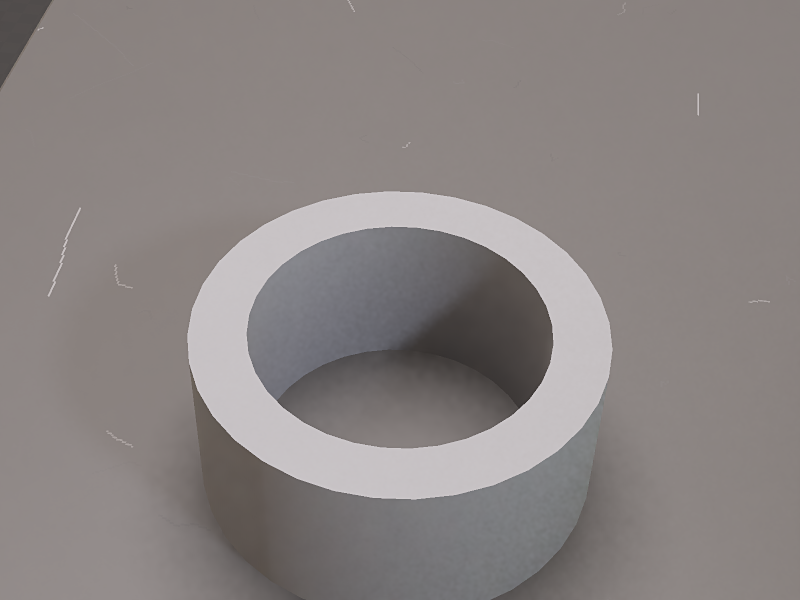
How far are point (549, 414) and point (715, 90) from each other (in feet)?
0.704

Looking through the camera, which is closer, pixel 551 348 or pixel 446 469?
pixel 446 469

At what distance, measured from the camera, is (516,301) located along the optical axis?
1.236 ft

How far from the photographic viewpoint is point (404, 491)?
1.041 feet

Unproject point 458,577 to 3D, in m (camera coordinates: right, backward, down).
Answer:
(0.014, -0.341, 0.067)

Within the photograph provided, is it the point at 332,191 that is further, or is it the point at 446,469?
the point at 332,191

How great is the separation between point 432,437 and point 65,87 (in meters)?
0.201

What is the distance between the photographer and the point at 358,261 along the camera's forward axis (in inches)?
15.21

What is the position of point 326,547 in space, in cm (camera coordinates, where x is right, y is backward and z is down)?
(-1.7, -33.3, 5.8)

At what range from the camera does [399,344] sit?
0.412m

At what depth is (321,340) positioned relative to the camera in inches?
15.80

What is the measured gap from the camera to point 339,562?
13.23 inches

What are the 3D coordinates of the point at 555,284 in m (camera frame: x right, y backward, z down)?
(0.040, -0.365, -0.004)

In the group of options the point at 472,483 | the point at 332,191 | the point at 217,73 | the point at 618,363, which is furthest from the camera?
the point at 217,73

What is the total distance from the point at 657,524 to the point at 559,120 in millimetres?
171

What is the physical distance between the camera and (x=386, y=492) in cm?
31.7

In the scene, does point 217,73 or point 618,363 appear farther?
point 217,73

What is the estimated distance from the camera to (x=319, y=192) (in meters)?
0.462

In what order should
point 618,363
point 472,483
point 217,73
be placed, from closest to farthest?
point 472,483 → point 618,363 → point 217,73

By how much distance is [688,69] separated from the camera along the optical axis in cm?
51.5

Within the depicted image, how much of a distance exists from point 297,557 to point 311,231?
0.088 meters

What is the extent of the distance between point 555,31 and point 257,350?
0.218 metres
